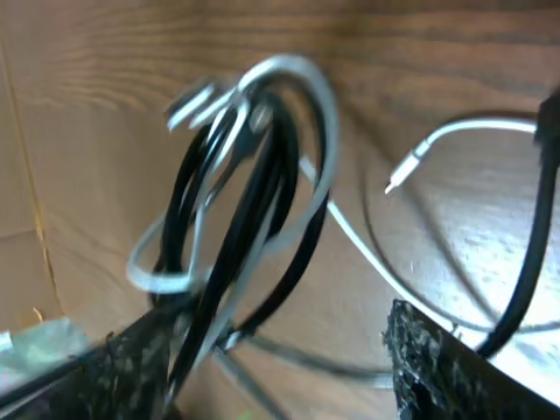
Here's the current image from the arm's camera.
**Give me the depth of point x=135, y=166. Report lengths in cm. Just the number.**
39.1

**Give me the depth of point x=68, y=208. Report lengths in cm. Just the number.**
60.0

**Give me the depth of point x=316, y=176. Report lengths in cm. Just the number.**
22.6

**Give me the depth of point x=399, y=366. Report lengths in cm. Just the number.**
9.6

